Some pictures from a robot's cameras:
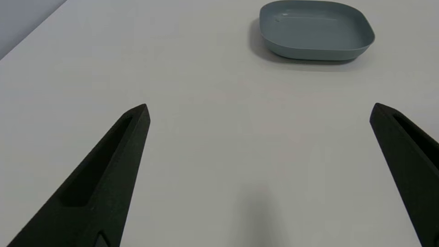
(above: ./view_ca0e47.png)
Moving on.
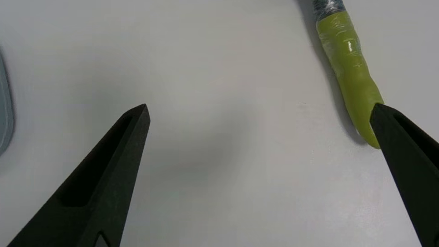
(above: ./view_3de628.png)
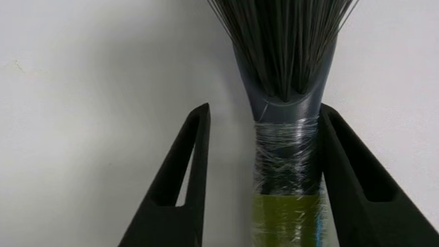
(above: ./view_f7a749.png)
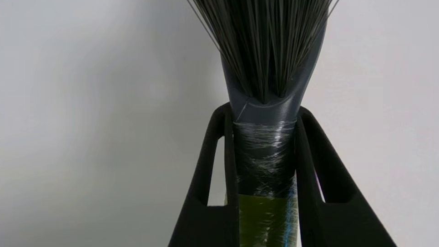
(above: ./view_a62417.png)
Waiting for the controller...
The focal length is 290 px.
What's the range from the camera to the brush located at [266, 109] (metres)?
Somewhere near 0.098 m.

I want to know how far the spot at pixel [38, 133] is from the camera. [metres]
0.223 m from the camera.

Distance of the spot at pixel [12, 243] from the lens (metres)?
The camera is 0.204 m from the spot at pixel [12, 243].

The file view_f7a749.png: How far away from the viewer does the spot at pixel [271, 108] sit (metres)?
I'd say 0.109 m.

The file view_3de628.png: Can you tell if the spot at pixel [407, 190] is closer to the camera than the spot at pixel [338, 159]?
yes

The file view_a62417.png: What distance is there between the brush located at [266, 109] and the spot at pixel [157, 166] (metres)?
Somewhere around 0.136 m.

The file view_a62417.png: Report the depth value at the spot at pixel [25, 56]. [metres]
0.239 m from the camera.

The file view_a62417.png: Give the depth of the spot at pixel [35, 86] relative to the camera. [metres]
It's roughly 0.232 m from the lens.

